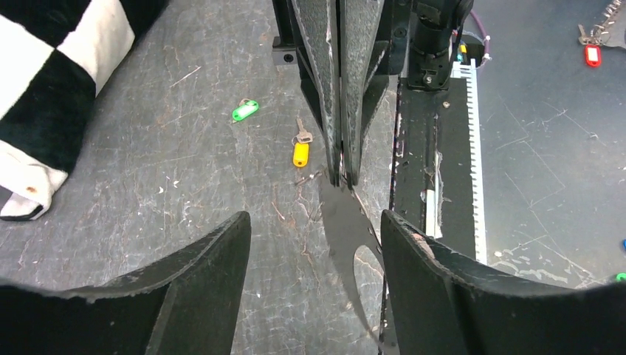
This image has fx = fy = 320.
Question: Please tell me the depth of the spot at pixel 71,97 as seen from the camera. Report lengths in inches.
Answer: Approximately 18.9 inches.

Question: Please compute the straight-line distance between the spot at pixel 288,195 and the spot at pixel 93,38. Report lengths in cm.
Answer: Approximately 39.3 centimetres.

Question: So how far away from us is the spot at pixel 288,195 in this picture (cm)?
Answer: Approximately 47.8 centimetres.

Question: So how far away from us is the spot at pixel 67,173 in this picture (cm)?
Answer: Approximately 50.4 centimetres.

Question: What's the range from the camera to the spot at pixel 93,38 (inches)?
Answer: Approximately 19.5 inches.

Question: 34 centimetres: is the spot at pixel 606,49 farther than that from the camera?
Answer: Yep.

